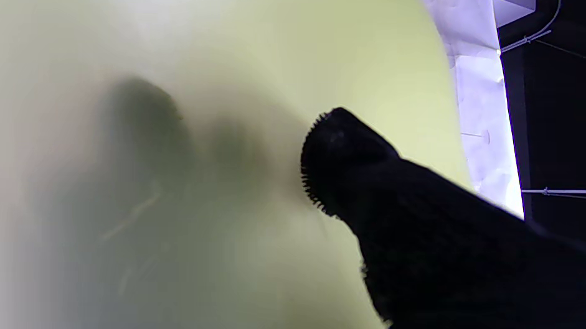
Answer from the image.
the surface at 469,125 camera depth	2.8 feet
measured distance the surface at 540,104 to the surface at 576,51	1.7 feet
the surface at 513,30 depth from viewpoint	7.7 feet
the surface at 534,33 z distance from camera	8.0 feet
